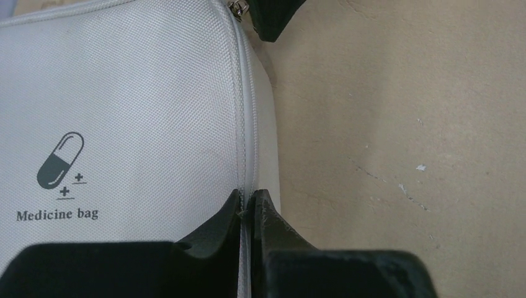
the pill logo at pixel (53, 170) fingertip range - 157 mm
